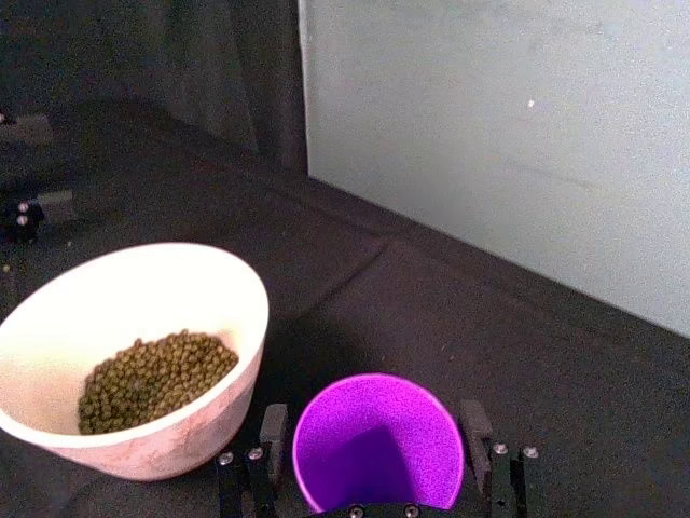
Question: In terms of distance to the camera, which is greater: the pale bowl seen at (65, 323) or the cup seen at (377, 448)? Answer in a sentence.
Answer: Comparing the cup seen at (377, 448) and the pale bowl seen at (65, 323), the more distant object is the pale bowl.

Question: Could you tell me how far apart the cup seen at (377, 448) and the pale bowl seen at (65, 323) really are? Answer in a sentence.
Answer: The straight-line distance between the cup seen at (377, 448) and the pale bowl seen at (65, 323) is 18.8 cm.

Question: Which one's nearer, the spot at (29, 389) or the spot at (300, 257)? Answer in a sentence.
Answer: Between the spot at (29, 389) and the spot at (300, 257), the one closer to the camera is the spot at (29, 389).

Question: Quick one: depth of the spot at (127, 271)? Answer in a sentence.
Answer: The camera depth at the spot at (127, 271) is 26.1 cm.

